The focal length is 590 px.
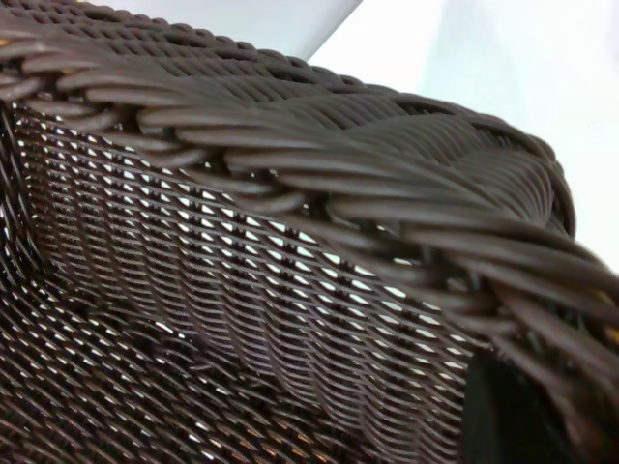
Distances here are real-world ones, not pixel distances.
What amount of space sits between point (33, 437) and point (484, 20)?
39.8 centimetres

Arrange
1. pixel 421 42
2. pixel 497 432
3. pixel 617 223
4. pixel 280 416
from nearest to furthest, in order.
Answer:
pixel 497 432 < pixel 280 416 < pixel 617 223 < pixel 421 42

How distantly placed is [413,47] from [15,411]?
1.329 ft

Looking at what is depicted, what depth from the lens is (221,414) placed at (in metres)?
0.271

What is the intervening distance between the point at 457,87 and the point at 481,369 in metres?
0.387

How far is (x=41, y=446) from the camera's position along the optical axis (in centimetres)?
27.3

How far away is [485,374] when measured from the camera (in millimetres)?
113

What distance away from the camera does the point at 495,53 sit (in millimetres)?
432

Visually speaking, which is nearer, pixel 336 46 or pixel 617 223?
pixel 617 223

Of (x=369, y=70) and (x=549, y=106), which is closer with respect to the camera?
(x=549, y=106)

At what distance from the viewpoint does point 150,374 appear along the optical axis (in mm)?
286

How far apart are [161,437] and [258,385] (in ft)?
0.163

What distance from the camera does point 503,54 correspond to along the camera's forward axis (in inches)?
16.76

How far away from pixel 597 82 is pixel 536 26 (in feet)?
0.207

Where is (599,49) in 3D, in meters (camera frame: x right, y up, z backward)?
(0.181, 0.115, -0.364)

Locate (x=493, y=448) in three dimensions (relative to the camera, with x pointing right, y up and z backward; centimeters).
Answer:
(2.9, -3.2, -9.0)

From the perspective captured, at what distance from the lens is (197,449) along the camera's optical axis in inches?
10.44

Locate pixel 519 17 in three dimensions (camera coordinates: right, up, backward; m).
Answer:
(0.149, 0.152, -0.412)

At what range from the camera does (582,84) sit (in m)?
0.375

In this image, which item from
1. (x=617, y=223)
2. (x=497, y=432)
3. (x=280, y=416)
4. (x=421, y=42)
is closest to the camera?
(x=497, y=432)

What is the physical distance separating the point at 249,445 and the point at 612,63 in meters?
0.303

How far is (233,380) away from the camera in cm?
27.7
